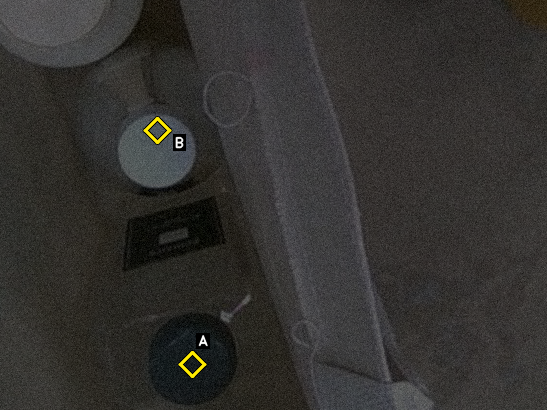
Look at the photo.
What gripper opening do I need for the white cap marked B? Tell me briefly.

0.03 metres wide.

